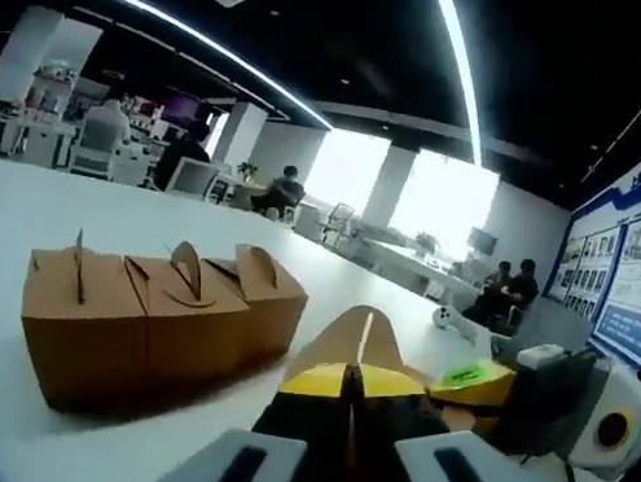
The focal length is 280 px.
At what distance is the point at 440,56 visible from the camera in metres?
2.11

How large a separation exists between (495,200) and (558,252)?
4.691 ft

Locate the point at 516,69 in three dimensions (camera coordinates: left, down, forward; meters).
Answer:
(-1.745, -1.598, 1.654)

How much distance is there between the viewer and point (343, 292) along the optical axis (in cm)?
66.7

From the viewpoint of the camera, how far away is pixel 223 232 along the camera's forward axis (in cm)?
77.2

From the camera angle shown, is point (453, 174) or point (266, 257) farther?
point (453, 174)

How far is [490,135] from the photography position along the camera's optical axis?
314.3cm

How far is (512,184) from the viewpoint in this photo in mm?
3711

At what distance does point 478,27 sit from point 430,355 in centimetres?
240.0

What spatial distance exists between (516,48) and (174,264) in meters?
2.65

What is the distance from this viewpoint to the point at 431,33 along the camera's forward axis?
71.32 inches

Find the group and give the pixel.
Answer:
(157,315)

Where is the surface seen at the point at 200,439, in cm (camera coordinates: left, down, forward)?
(9.6, 15.0, 15.3)

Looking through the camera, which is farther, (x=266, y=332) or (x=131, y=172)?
(x=131, y=172)

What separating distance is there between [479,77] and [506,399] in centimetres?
303.7

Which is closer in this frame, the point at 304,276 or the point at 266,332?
the point at 266,332

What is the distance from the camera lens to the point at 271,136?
18.155ft

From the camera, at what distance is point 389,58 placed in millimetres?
2536
